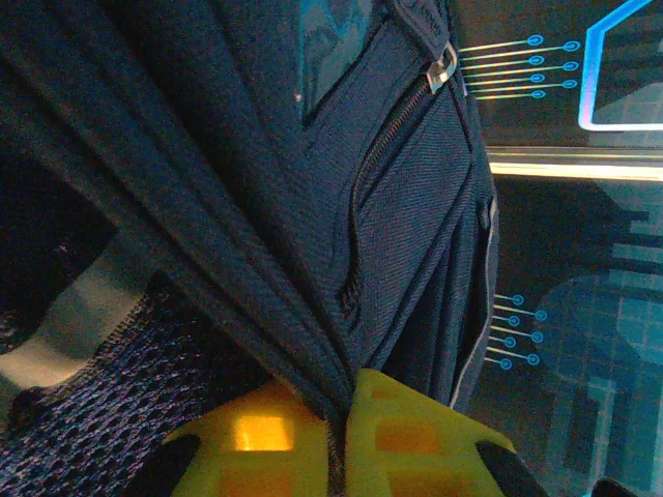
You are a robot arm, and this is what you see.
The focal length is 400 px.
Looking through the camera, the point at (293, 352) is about 3 in away.
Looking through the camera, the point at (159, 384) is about 3 in away.
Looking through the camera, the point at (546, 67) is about 21 in away.
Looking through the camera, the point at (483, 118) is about 27 in away.
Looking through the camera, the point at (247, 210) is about 3 in away.
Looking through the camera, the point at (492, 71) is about 22 in away.
